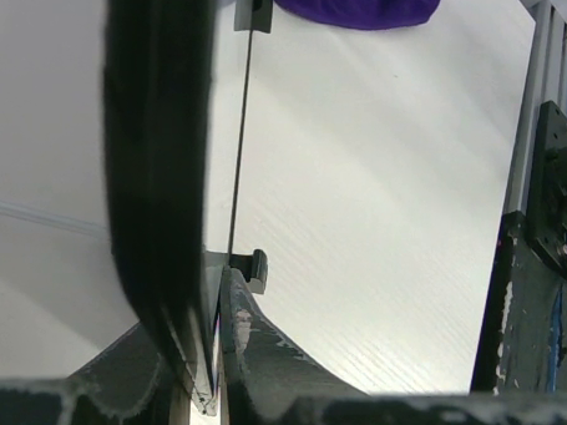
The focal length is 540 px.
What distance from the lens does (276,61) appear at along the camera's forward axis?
1.100 ft

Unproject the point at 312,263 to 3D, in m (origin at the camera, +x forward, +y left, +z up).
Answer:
(0.301, -0.015, -0.028)

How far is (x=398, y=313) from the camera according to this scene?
0.34m

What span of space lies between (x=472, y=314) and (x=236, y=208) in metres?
0.20

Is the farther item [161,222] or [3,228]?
[3,228]

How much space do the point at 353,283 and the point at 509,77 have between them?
0.35m

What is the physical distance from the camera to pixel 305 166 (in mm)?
323

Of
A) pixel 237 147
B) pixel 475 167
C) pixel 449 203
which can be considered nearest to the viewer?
pixel 237 147

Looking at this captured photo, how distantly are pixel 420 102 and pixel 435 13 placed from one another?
0.390 ft

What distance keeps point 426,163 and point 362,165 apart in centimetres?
7.6

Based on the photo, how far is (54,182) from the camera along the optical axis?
215 millimetres

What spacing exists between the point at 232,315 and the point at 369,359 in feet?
0.73

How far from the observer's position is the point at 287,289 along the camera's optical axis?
0.28 metres

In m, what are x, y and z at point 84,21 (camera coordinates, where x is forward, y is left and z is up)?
(0.250, 0.096, 0.092)

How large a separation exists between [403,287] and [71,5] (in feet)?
0.82

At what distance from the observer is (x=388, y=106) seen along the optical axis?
403 millimetres

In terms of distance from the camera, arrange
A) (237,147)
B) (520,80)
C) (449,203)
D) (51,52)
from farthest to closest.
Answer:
(520,80) → (449,203) → (237,147) → (51,52)

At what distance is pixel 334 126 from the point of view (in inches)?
13.90

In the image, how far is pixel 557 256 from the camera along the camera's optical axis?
485 millimetres

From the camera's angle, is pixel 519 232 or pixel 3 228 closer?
pixel 3 228

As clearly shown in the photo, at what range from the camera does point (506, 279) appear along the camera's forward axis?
17.08 inches

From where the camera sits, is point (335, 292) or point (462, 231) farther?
point (462, 231)

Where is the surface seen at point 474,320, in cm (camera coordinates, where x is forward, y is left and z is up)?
(38.9, -12.9, -7.5)
